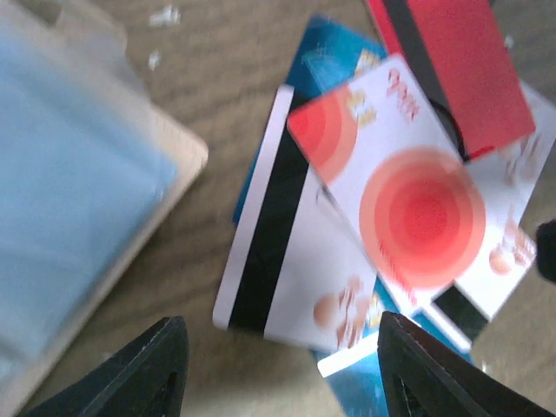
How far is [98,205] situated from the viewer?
99 millimetres

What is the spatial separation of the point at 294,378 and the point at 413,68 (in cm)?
12.6

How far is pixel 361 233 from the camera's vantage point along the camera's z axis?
12.4 centimetres

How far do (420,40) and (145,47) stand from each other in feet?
0.344

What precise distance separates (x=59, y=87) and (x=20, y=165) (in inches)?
1.17

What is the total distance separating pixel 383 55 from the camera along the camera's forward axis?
13.2 centimetres

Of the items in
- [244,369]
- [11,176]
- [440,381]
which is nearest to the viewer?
[440,381]

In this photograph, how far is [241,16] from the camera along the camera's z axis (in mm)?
122

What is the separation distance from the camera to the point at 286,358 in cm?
11.8

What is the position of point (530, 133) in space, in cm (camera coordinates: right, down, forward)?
(10.7, -3.4, 14.5)

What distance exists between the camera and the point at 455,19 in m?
0.140

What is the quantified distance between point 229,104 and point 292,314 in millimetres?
77

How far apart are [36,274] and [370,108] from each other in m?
0.121

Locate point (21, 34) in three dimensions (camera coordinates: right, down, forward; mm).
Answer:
(-83, -56, 107)

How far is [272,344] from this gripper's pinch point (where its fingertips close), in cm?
2.5

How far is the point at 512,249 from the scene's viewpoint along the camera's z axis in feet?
0.455

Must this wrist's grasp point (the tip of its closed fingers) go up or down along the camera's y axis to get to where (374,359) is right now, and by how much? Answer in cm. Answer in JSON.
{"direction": "down", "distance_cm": 2.0}

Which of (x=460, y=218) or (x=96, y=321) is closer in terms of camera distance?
(x=96, y=321)

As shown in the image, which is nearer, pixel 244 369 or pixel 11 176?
pixel 11 176

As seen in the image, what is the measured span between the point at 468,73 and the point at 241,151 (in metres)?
0.101

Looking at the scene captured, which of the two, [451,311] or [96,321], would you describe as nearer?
[96,321]

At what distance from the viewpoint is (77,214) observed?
0.319 ft

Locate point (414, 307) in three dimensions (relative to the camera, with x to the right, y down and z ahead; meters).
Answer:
(0.050, 0.036, 0.127)

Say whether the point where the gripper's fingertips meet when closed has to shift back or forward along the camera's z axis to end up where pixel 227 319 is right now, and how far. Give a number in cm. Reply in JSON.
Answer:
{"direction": "forward", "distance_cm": 2.0}

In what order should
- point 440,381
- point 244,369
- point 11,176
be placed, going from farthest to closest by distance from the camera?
point 244,369 → point 11,176 → point 440,381

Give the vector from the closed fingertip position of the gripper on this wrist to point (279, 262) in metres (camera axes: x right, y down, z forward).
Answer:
(-0.001, -0.017, 0.024)

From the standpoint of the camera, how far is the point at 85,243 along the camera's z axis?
0.320ft
